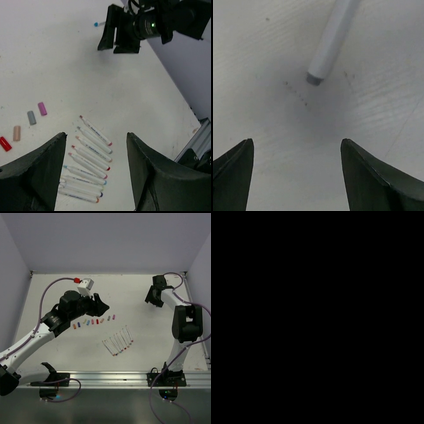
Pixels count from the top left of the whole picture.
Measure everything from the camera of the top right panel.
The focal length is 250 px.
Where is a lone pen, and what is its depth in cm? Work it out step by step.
Pixel: (341, 19)
Edge pixels: (332, 10), (352, 19)
Apparent size = √((352 − 332)² + (19 − 10)²) = 22 px
Real size ≈ 1.5 cm
Depth = focal length × real size / apparent size = 250 × 1.5 / 22 = 17.0 cm
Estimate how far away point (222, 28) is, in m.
0.175
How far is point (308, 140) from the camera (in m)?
0.195
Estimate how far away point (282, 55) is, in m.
0.177
